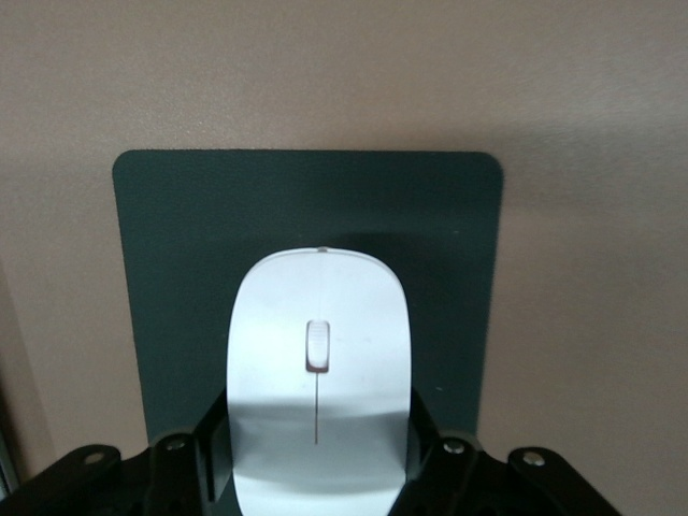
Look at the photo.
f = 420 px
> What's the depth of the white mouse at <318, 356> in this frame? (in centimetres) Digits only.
12.4
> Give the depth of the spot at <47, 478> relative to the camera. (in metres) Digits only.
0.098
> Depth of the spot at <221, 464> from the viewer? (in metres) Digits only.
0.132
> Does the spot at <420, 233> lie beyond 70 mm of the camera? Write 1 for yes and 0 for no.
1
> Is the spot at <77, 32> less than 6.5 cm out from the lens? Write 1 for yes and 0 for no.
0
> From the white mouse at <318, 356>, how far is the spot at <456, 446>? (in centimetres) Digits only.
4.6
